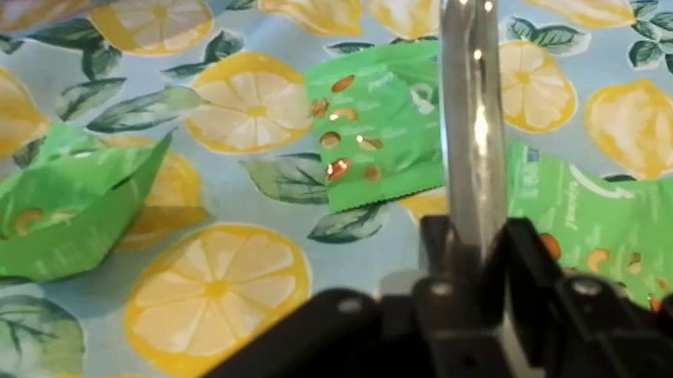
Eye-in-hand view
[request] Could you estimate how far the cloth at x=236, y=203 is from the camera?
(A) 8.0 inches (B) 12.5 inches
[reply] (B) 12.5 inches
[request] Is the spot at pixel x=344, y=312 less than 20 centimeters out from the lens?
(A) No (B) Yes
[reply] (B) Yes
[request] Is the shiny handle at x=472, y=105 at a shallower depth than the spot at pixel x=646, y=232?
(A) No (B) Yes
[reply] (B) Yes
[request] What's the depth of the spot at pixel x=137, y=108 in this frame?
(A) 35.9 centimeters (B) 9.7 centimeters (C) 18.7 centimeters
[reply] (A) 35.9 centimeters
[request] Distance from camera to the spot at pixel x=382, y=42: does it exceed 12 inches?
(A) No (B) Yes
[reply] (B) Yes
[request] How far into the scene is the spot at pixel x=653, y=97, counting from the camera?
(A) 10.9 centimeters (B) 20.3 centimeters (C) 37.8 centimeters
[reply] (C) 37.8 centimeters
